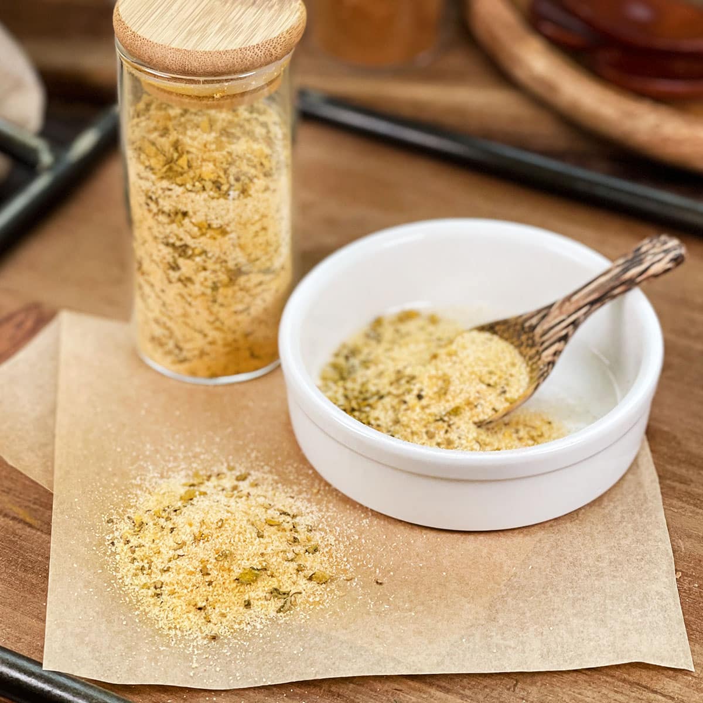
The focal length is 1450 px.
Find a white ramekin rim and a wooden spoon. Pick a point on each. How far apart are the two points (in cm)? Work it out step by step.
White ramekin rim: at (459, 457), depth ≈ 39.5 cm
Wooden spoon: at (576, 308), depth ≈ 44.9 cm
Gap in the image plane ≈ 5.9 cm
Depth gap = 44.9 − 39.5 = 5.4 cm
Straight-line distance = √(gap in the image plane² + depth gap²) = √(5.9² + 5.4²) = 8.0 cm
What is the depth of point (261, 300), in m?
0.46
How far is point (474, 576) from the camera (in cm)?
40.7
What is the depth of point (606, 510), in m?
0.42
